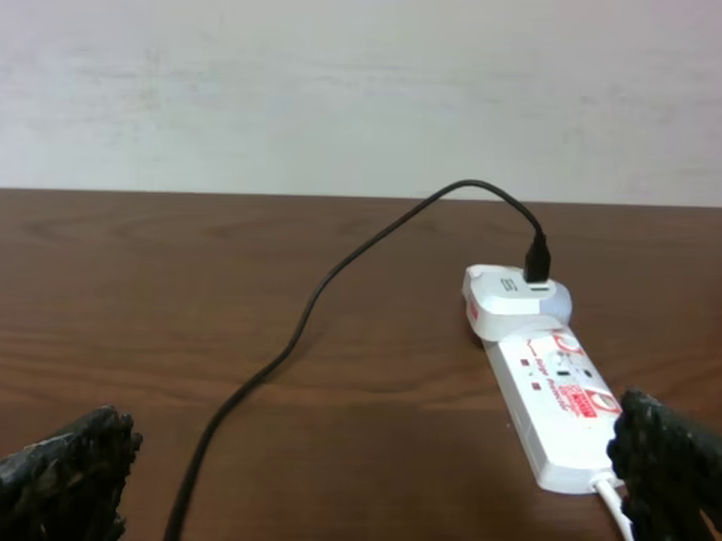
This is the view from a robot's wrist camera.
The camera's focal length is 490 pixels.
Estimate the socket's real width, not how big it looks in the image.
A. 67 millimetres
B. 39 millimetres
A
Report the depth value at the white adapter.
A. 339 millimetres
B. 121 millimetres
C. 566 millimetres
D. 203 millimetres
A
